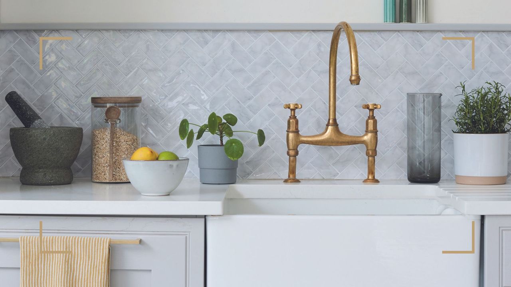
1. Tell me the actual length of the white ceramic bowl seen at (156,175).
About 0.13 metres.
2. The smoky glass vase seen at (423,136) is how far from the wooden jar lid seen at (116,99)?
About 0.80 metres.
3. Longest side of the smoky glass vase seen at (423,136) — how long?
About 0.23 metres.
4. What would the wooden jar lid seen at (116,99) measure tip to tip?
About 0.13 metres.
